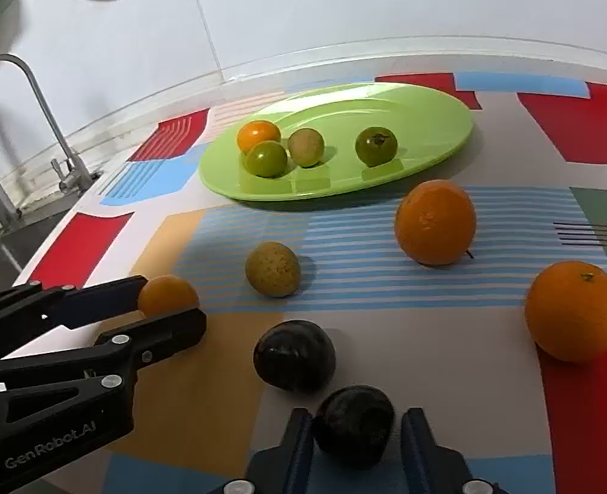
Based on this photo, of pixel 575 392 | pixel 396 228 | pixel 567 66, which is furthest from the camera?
pixel 567 66

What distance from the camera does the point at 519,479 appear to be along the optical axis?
8.9cm

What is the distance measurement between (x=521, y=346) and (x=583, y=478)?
0.197 ft

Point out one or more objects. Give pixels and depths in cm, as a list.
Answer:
- dark plum (355,425): 10.1 cm

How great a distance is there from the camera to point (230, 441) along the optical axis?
13.0cm

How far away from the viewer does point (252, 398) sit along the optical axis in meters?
0.143

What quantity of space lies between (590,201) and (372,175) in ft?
0.467

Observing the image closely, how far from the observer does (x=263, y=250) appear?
0.177 meters

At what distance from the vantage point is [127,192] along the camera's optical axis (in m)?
0.355

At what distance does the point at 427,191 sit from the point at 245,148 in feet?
0.589

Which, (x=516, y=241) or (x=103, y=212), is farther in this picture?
(x=103, y=212)

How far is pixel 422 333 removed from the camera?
14.5 cm

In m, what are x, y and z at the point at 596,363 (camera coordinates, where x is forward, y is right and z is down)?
(0.110, 0.117, 0.042)

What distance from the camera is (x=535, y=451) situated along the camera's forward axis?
0.094 meters

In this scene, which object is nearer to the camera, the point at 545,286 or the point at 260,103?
the point at 545,286

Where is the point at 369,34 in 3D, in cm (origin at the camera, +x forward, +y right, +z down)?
(37.2, 6.4, -24.7)

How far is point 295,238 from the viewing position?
0.216 metres

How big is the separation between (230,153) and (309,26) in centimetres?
20.1
